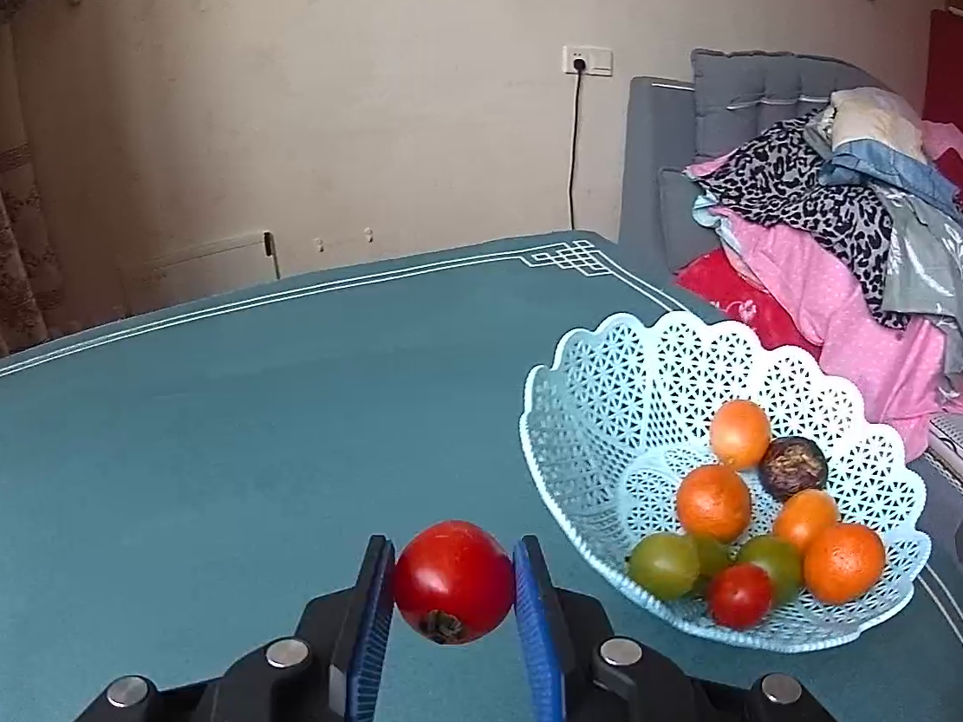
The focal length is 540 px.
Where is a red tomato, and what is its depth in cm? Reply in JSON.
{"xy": [452, 581], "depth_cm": 11.1}
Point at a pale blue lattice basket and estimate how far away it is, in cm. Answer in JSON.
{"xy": [616, 420], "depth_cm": 29.2}
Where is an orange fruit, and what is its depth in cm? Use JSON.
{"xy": [712, 499], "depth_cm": 22.1}
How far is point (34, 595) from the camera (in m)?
0.21
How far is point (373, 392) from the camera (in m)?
0.34
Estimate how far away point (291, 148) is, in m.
1.20
